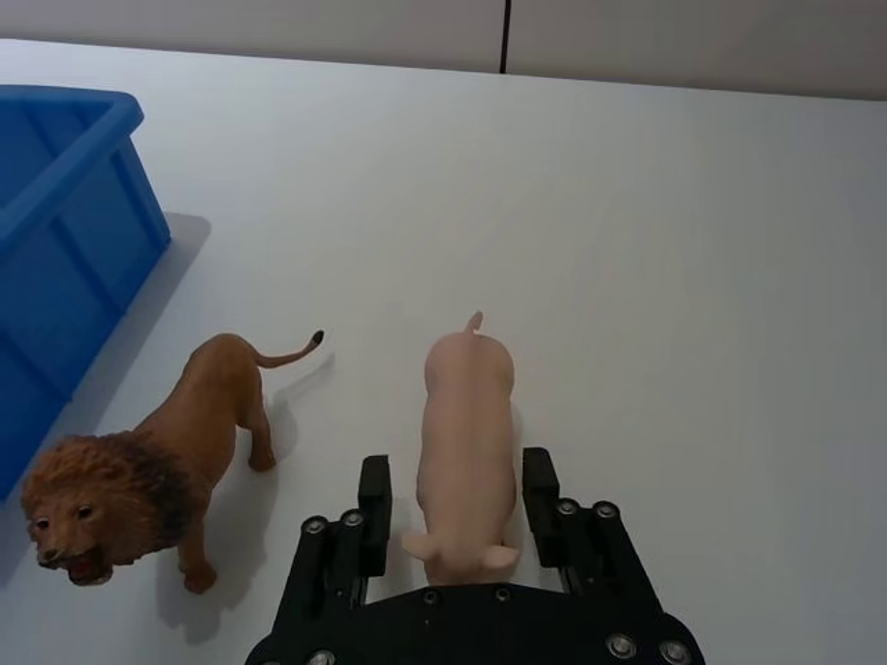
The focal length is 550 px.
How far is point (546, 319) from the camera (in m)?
0.246
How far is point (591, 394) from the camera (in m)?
0.219
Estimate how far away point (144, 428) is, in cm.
14.9
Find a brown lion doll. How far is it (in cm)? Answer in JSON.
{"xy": [154, 478], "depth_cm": 13.2}
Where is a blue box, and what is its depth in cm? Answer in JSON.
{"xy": [69, 182], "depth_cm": 19.9}
